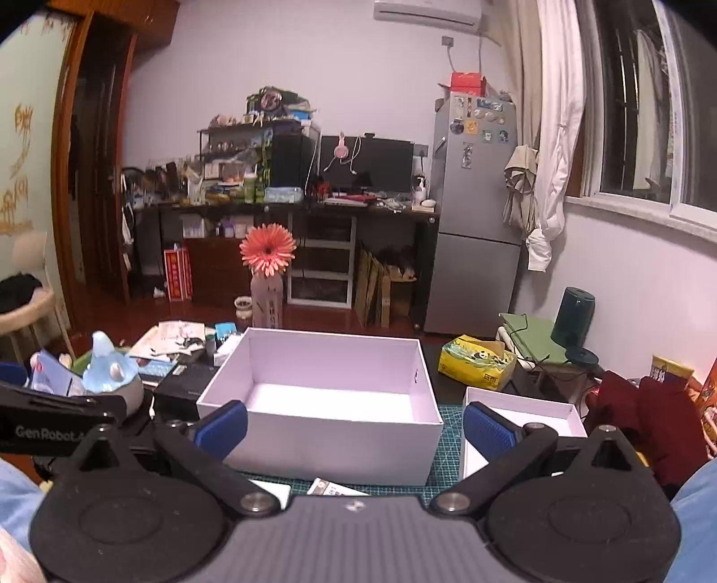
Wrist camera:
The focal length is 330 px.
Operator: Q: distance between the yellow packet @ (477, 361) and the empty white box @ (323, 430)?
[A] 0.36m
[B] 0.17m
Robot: A
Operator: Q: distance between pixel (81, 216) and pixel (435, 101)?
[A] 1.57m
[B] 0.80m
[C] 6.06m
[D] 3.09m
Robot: D
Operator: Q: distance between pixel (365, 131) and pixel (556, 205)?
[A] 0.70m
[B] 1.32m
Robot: B
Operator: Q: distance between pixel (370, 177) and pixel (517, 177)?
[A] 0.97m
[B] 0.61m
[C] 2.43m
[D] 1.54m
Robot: A
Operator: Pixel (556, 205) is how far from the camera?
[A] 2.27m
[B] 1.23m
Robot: B
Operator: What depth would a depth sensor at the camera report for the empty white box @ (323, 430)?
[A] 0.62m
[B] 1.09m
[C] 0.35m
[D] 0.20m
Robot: C
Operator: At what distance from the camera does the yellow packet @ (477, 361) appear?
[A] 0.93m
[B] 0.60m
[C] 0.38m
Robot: B
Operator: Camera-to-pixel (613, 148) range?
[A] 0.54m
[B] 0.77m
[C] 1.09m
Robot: C
